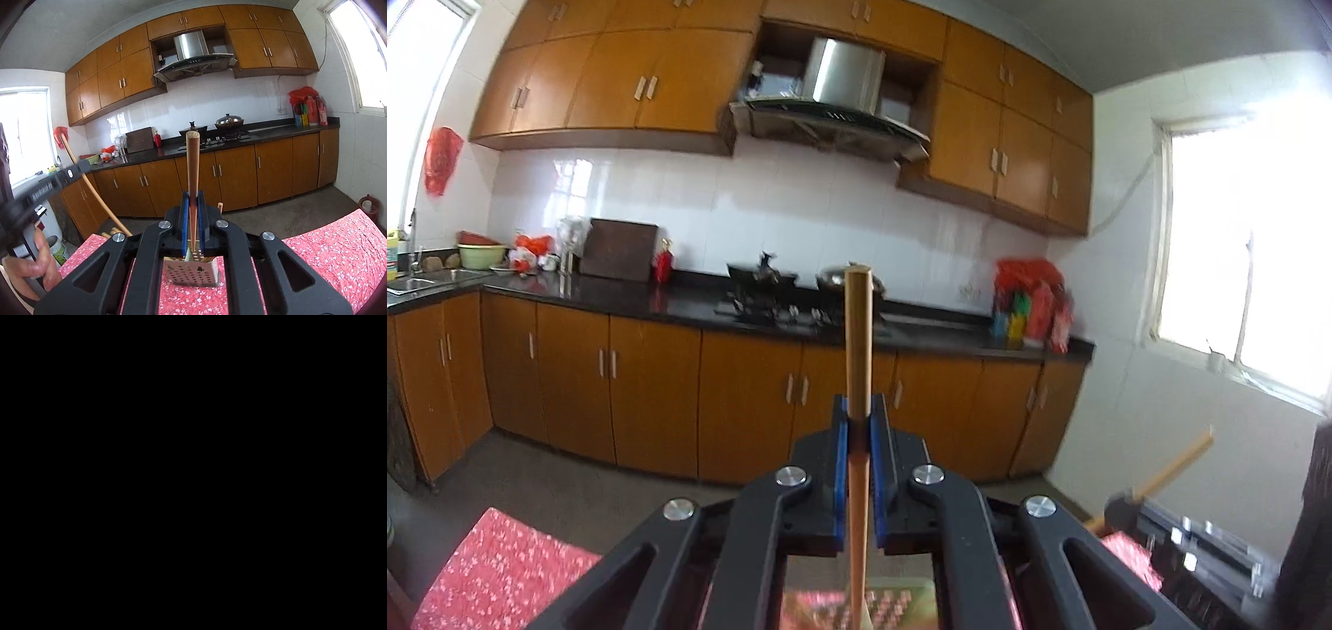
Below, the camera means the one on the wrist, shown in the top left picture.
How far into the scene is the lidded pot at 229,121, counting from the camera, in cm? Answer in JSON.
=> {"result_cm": 144.9}
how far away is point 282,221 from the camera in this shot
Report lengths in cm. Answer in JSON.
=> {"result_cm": 115.7}
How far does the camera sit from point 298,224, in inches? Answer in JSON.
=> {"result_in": 40.4}
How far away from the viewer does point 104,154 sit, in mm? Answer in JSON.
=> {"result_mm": 1952}
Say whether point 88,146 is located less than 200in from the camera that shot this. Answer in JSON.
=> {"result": true}
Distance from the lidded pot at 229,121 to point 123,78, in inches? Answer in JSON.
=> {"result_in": 52.5}
